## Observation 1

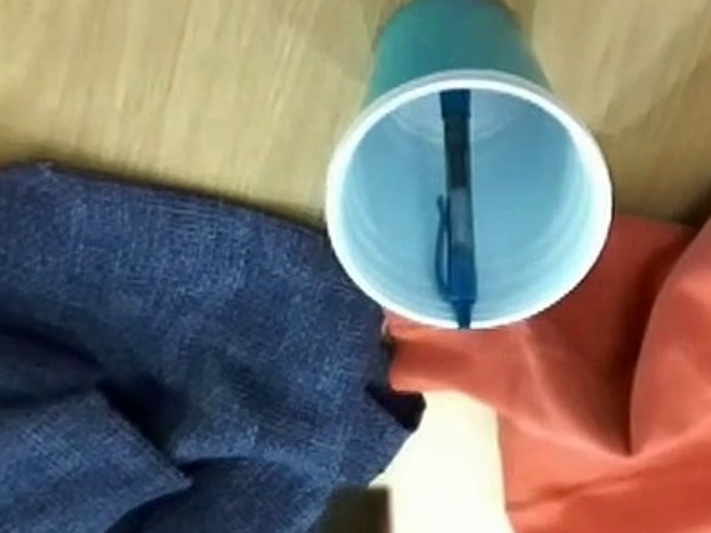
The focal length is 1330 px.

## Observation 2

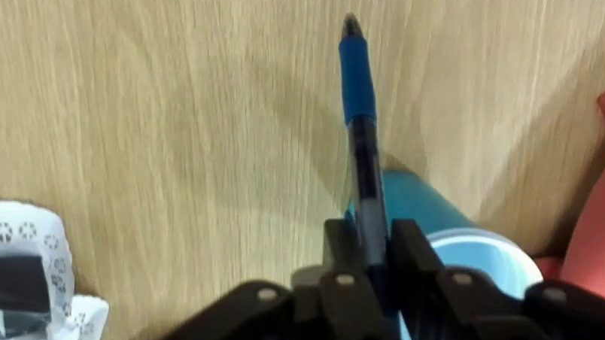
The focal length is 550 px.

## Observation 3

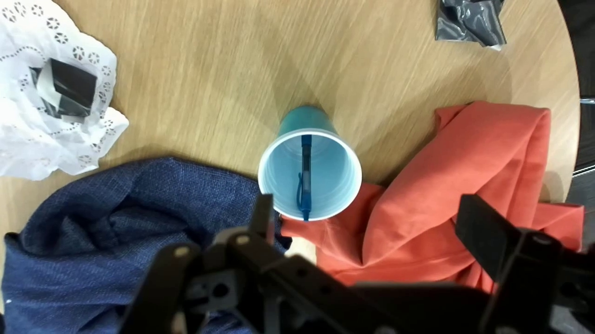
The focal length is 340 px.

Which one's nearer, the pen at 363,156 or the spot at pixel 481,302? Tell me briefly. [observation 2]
The spot at pixel 481,302, it seems.
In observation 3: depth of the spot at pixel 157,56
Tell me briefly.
Depth: 0.375 m.
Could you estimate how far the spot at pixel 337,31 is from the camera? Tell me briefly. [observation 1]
0.548 m from the camera.
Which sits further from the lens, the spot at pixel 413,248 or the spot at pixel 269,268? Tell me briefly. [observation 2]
The spot at pixel 269,268 is deeper.
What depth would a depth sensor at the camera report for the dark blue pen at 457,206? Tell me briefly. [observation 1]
The depth is 0.524 m.
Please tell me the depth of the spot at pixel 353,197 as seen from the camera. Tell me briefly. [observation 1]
The camera is 0.464 m from the spot at pixel 353,197.
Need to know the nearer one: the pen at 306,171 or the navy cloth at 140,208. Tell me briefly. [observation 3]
Closer: the pen
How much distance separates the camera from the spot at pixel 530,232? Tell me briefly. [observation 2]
It's about 0.426 m away.
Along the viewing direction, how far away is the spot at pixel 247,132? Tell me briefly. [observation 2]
The camera is 0.361 m from the spot at pixel 247,132.
